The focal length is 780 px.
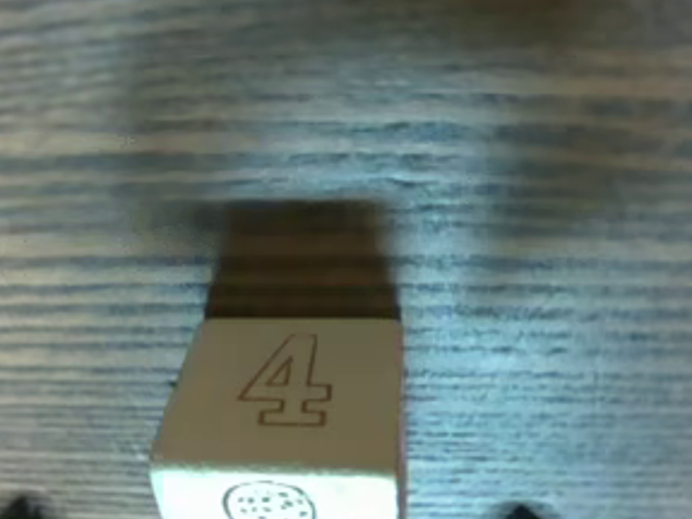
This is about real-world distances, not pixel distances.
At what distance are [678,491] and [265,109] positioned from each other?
9.0cm

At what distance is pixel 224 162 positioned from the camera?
0.337 feet

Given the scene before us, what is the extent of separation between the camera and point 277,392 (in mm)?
101

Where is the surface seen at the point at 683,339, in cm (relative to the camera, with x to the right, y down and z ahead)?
(4.7, 1.1, 11.2)

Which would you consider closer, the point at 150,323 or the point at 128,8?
the point at 128,8

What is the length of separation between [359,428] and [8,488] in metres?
0.084

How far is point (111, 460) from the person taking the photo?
13.6 cm

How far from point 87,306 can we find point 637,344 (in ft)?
0.267

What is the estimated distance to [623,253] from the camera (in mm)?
106

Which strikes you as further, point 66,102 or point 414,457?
point 414,457

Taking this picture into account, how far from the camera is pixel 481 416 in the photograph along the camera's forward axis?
123 mm

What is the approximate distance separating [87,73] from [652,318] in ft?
0.272

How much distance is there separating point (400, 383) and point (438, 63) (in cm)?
4.0

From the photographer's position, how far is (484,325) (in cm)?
11.4

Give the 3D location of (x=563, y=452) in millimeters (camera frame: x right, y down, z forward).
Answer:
(34, 31, 126)

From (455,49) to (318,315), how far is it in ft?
0.143

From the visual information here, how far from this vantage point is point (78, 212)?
109 millimetres

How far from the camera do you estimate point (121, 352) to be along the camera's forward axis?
12.2cm

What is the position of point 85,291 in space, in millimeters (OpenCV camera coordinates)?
(-40, 5, 116)

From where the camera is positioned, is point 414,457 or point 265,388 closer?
point 265,388

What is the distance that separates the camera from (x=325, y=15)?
0.300 feet
